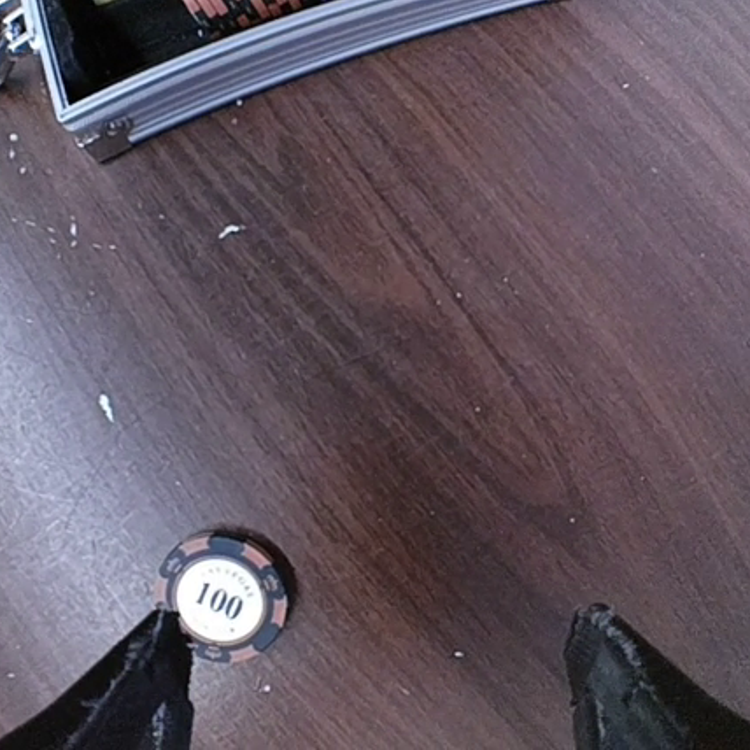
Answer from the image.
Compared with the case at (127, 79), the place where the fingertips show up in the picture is lower.
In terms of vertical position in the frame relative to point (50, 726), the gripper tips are further up.
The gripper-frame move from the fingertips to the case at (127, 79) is 8 centimetres to the left, 9 centimetres up and 11 centimetres forward.
